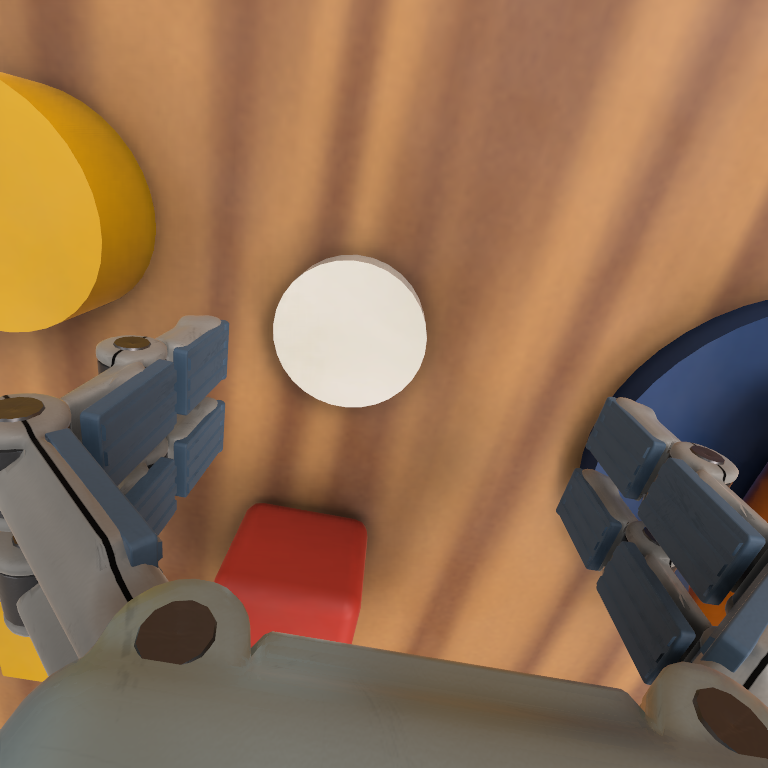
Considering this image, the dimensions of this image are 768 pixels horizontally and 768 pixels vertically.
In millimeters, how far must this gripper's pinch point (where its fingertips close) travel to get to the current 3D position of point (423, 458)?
67

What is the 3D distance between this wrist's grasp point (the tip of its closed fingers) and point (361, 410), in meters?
0.06

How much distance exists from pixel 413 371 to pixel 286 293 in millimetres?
57

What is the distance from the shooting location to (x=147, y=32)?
5.74 inches

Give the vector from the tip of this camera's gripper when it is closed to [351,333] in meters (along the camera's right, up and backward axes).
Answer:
(-0.020, 0.033, -0.023)

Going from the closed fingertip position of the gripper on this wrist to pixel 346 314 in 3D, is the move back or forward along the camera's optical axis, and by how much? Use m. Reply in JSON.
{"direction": "forward", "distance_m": 0.020}

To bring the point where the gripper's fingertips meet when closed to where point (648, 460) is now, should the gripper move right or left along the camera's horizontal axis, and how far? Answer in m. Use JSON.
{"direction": "right", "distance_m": 0.063}

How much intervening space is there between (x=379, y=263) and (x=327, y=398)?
0.191 ft

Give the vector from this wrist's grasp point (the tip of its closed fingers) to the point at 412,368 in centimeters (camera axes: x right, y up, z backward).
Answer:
(0.4, 1.9, -2.8)

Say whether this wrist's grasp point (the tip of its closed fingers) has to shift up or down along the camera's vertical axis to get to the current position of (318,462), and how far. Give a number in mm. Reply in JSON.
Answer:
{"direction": "down", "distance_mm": 25}

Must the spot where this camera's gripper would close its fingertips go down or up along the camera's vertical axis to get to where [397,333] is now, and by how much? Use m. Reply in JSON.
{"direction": "up", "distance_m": 0.032}

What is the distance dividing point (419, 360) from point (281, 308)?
57 millimetres

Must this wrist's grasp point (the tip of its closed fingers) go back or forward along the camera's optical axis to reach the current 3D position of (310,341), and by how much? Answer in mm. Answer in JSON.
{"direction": "forward", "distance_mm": 25}

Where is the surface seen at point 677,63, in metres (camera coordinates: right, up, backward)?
(0.096, 0.104, -0.144)

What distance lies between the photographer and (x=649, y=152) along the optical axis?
0.15m

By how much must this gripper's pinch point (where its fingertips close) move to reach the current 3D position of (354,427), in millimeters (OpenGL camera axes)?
(-21, -7, -57)

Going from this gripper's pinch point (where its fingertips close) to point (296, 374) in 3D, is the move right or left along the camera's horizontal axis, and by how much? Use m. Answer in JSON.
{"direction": "left", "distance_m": 0.043}

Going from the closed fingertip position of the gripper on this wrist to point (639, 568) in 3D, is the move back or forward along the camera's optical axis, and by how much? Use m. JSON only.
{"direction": "back", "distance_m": 0.035}

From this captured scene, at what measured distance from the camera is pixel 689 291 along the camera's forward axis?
0.17 metres

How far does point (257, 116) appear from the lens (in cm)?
15.4
